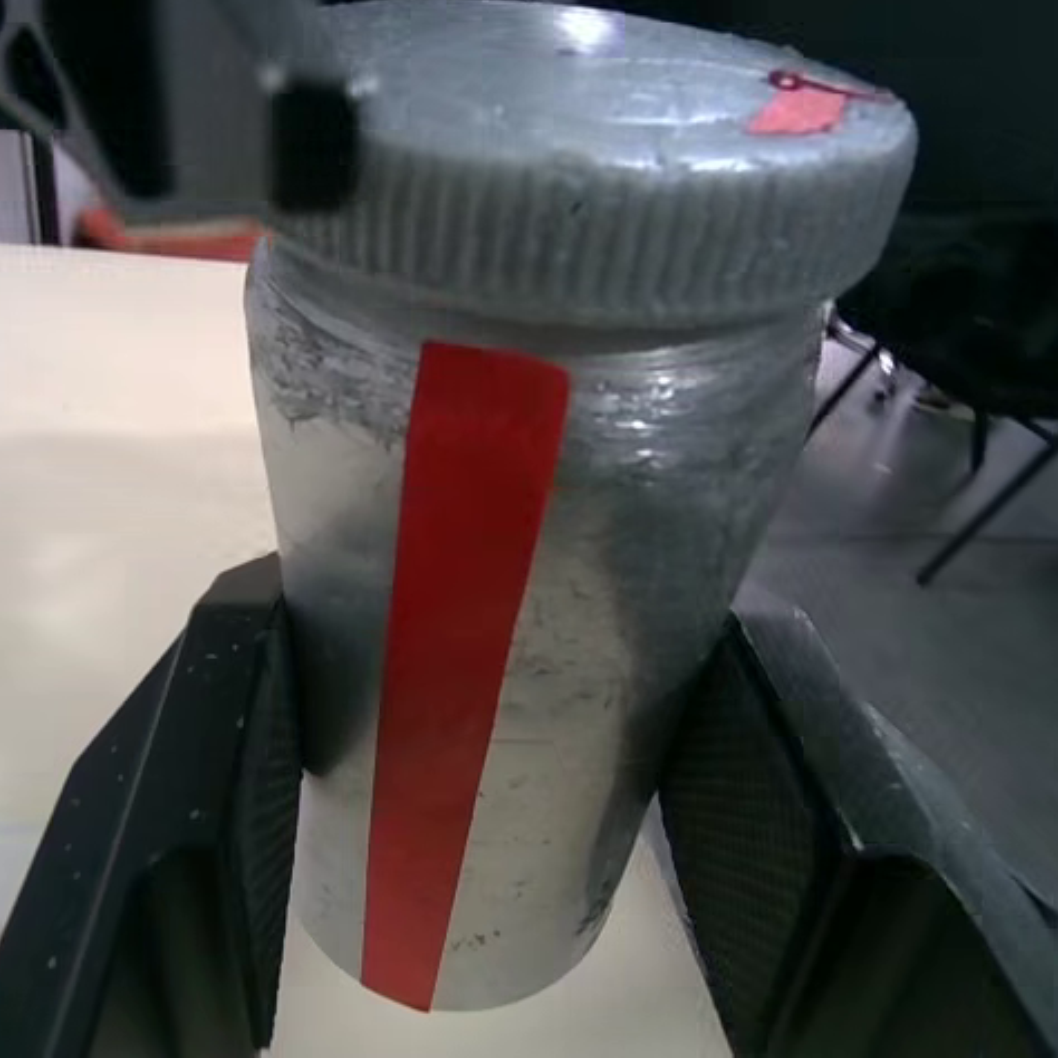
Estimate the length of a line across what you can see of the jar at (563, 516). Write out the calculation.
Actual span: about 4.0 cm
Opposite edges: (254, 397), (735, 582)
Span in pixels = sqrt((735 - 254)^2 + (582 - 397)^2) = 515 px
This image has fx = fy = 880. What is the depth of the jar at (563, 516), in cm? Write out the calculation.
Distance from the camera = focal length * actual span / span in pixels = 880 * 4.0 / 515 = 6.8 cm
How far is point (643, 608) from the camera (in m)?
0.065
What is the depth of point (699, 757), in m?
0.078
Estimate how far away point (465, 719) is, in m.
0.070
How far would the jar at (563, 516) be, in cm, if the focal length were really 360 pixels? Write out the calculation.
Distance from the camera = focal length * actual span / span in pixels = 360 * 4.0 / 515 = 2.8 cm
